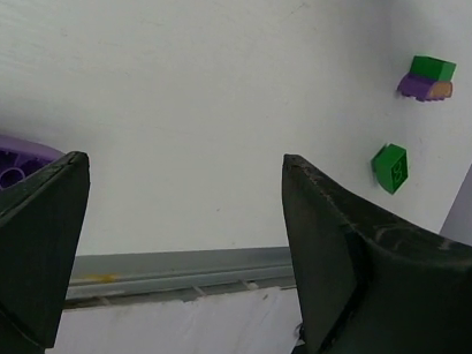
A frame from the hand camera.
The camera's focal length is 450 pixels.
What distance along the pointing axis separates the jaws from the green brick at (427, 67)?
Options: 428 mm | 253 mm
253 mm
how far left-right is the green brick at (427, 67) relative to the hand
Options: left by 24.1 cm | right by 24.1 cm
right by 24.1 cm
